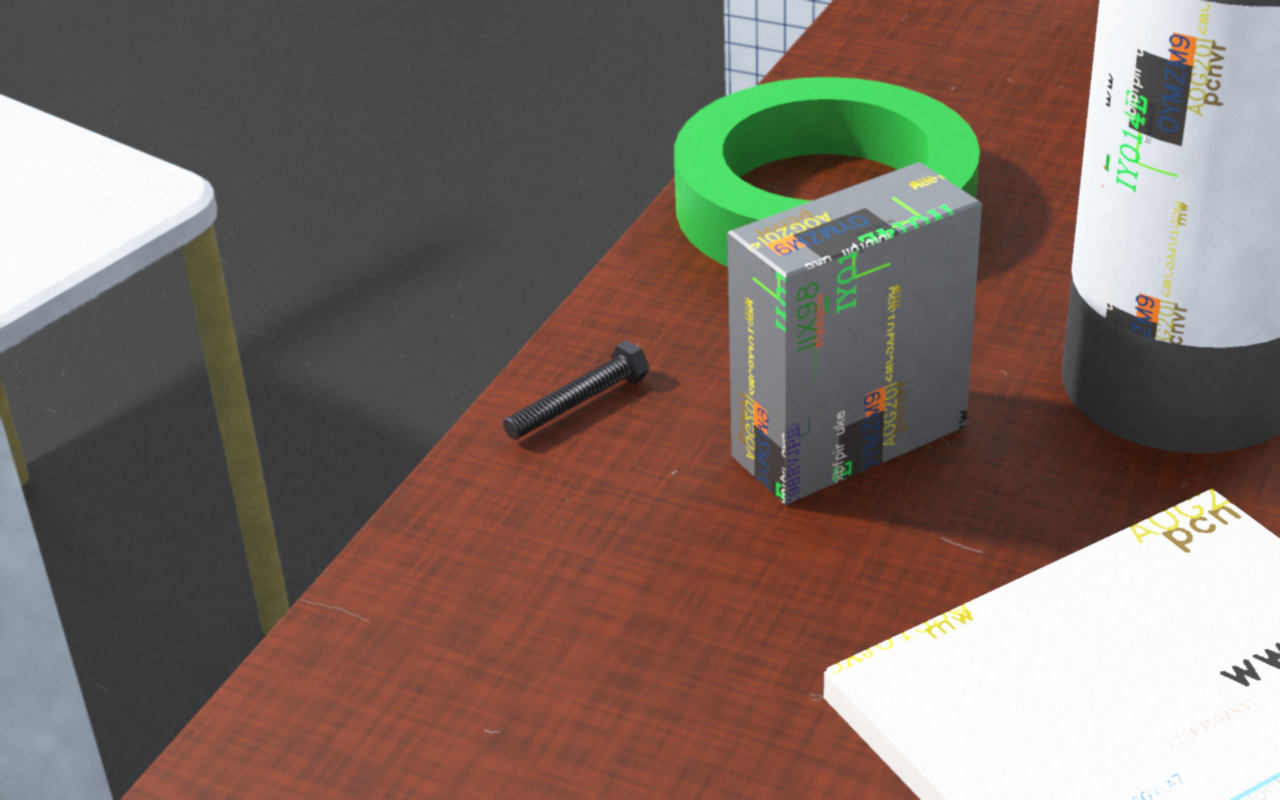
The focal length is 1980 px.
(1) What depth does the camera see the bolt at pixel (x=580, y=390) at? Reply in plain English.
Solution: Depth: 63.9 cm.
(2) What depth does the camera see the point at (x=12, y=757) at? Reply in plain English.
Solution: Depth: 156.6 cm.
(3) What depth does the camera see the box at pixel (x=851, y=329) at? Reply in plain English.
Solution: Depth: 57.6 cm.
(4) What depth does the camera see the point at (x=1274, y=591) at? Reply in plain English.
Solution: Depth: 54.6 cm.
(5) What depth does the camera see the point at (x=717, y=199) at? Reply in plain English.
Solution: Depth: 70.1 cm.
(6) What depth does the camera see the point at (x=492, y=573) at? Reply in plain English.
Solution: Depth: 58.2 cm.
